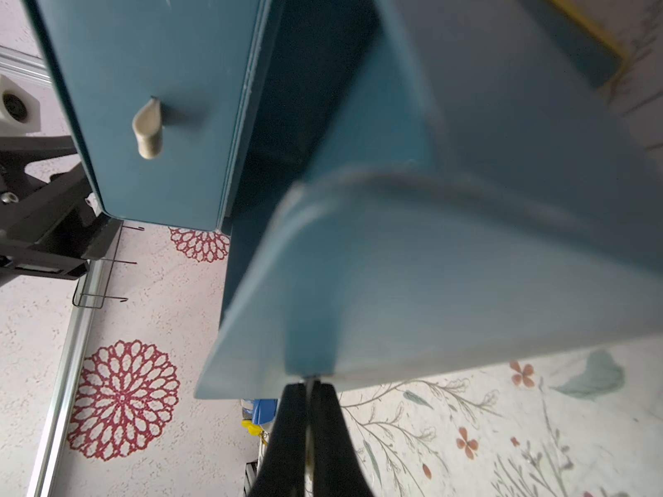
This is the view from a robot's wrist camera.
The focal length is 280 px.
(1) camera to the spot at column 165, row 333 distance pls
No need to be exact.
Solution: 0.59 m
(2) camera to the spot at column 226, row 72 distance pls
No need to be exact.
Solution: 0.11 m
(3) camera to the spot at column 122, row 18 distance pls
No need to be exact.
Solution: 0.09 m
